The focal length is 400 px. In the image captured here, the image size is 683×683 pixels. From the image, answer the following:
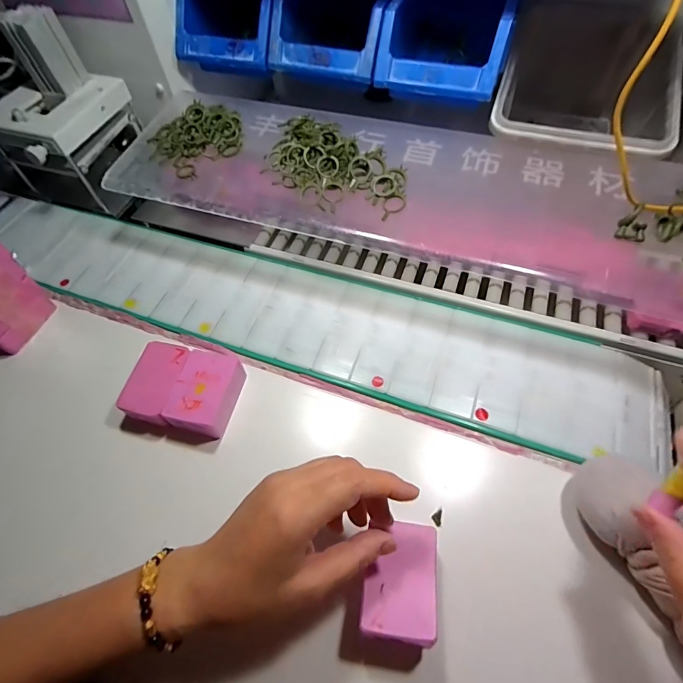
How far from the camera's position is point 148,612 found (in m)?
0.23

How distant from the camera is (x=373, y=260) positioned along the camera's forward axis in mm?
465

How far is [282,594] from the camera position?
226mm

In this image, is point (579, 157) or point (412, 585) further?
point (579, 157)

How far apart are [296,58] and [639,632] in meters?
0.58

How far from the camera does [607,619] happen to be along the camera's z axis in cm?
29.4

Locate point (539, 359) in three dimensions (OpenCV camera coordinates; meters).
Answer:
(0.183, 0.016, 0.378)

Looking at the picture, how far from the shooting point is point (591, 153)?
0.38 m

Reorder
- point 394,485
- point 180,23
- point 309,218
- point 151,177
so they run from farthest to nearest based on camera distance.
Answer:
point 180,23 > point 151,177 > point 309,218 > point 394,485

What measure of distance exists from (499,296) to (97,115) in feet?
1.69

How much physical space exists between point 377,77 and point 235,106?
0.526ft

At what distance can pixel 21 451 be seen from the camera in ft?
1.57

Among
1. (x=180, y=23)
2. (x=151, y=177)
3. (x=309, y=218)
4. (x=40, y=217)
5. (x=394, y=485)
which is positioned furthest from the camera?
(x=40, y=217)

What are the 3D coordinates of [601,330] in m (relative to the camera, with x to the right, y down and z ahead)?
(0.258, -0.012, 0.404)

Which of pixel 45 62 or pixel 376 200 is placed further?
pixel 45 62

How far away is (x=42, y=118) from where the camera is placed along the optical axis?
45.1cm

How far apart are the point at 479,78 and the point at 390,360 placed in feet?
0.94

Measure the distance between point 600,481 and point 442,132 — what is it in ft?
1.14

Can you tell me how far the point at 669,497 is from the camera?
0.741 ft

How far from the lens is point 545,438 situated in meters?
0.35

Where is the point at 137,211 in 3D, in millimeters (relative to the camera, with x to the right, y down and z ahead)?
(-276, -176, 530)

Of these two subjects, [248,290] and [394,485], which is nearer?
[394,485]

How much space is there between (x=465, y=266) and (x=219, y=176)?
0.923 ft
